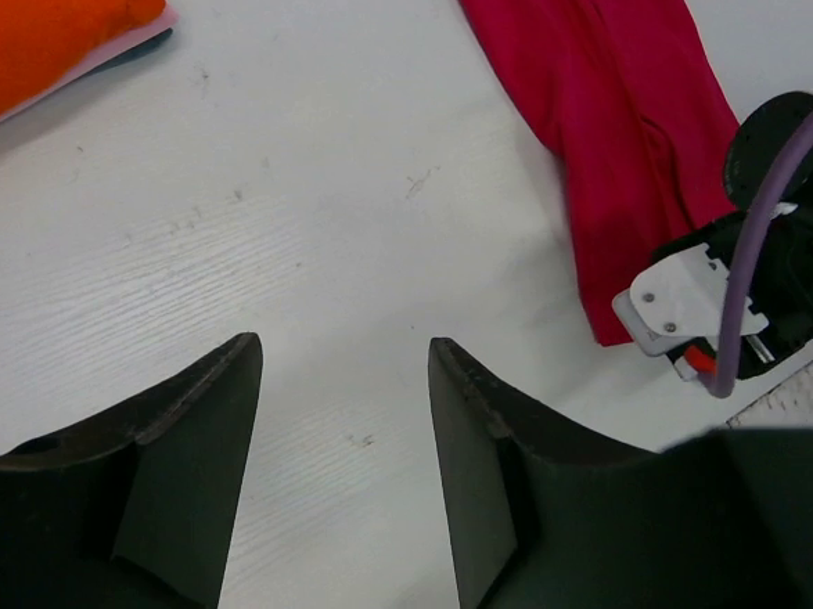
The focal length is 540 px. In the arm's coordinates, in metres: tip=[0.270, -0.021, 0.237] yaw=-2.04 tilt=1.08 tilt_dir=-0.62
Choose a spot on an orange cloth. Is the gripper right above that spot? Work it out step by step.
Orange cloth: at (17, 13)
Where the gripper would land: (263, 366)
Error right in the image ≈ -0.141 m
Error up in the image ≈ 0.174 m
Image right, in the arm's axes = (cos(yaw), sin(yaw)) = (cos(-2.04), sin(-2.04)) = (-0.452, -0.892)
Image up, in the arm's axes = (-sin(yaw), cos(yaw)) = (0.892, -0.452)
Move = error right × image right + error up × image up = -0.141 × (-0.452, -0.892) + 0.174 × (0.892, -0.452) = (0.219, 0.047) m
Target = tip + move = (0.270, -0.021) + (0.219, 0.047) = (0.489, 0.026) m
Distance to move = √(0.219² + 0.047²) = 0.224 m
Lined up (within 0.02 m)? 0.224 ≥ 0.02, so no
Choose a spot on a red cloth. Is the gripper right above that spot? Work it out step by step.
Red cloth: at (586, 33)
Where the gripper would land: (263, 366)
Error right in the image ≈ 0.247 m
Error up in the image ≈ 0.273 m
Image right, in the arm's axes = (cos(yaw), sin(yaw)) = (cos(-2.04), sin(-2.04)) = (-0.452, -0.892)
Image up, in the arm's axes = (-sin(yaw), cos(yaw)) = (0.892, -0.452)
Move = error right × image right + error up × image up = 0.247 × (-0.452, -0.892) + 0.273 × (0.892, -0.452) = (0.132, -0.344) m
Target = tip + move = (0.270, -0.021) + (0.132, -0.344) = (0.402, -0.365) m
Distance to move = √(0.132² + (-0.344)²) = 0.368 m
Lined up (within 0.02 m)? 0.368 ≥ 0.02, so no
